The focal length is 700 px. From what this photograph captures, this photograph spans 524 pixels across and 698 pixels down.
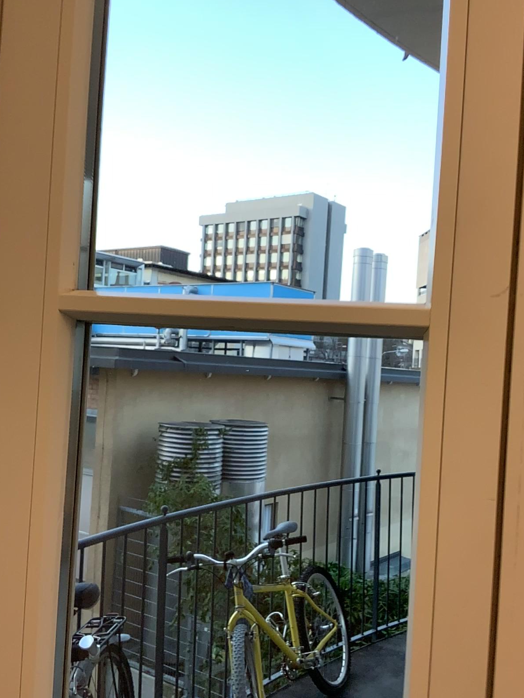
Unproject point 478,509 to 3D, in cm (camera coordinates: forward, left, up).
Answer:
(59, -18, -14)

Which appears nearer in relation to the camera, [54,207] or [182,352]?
[54,207]

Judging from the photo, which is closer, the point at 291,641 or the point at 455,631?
the point at 455,631

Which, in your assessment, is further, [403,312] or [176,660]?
[176,660]

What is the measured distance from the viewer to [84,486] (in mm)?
1079

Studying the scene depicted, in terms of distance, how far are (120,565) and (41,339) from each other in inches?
37.8

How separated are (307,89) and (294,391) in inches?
47.5

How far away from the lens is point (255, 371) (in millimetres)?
2387

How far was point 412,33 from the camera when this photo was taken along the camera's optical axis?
3.86m

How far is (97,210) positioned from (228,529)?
1.16 m

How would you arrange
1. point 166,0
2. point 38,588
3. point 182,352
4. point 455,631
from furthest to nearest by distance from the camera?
point 182,352 > point 166,0 > point 38,588 > point 455,631

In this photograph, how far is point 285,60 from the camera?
2.51m

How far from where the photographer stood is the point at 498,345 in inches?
23.4

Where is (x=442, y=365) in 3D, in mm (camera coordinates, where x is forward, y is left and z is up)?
(603, -156, -14)

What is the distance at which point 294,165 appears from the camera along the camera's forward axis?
2.71 meters

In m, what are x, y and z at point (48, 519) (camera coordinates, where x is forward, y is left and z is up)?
(0.71, 0.22, -0.17)

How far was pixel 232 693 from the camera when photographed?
2.32 m

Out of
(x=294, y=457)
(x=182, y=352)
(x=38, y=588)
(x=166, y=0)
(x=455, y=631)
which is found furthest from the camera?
(x=294, y=457)

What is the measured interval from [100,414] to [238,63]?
1.20 m

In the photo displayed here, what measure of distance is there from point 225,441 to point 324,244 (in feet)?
4.70

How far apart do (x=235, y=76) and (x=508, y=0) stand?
1.56 m

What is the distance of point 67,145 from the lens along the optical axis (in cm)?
72

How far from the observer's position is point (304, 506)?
9.46ft
